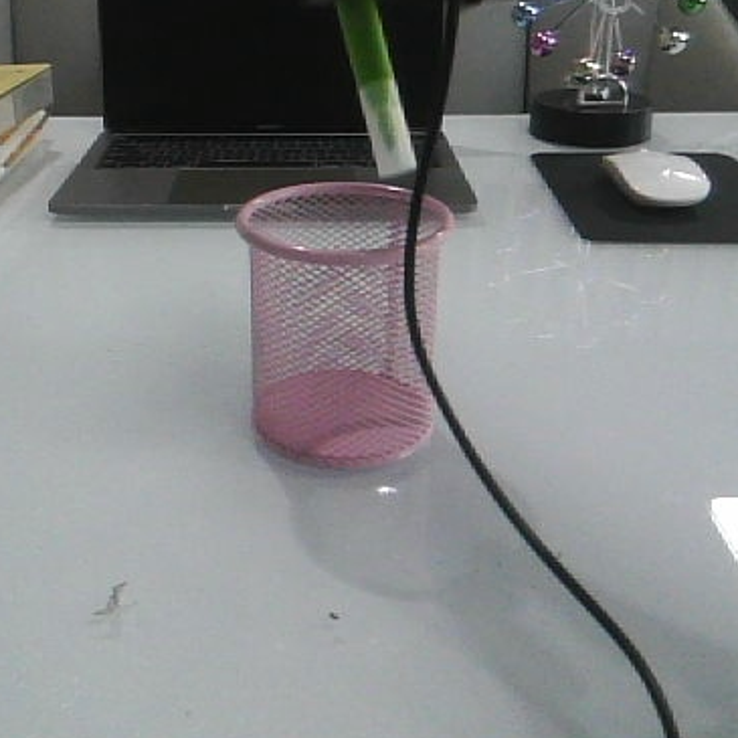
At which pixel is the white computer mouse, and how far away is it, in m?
(658, 178), 0.692 m
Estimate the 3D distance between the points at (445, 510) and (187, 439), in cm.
12.1
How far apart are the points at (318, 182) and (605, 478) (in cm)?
17.7
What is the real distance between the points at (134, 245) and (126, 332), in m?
0.131
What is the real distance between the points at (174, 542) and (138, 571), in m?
0.019
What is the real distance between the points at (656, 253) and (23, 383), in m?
0.396
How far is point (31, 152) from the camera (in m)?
0.839
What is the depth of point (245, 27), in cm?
86.8
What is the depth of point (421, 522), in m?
0.383
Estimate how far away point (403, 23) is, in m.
0.862
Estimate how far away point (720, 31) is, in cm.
104.3
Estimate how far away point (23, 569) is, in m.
0.359
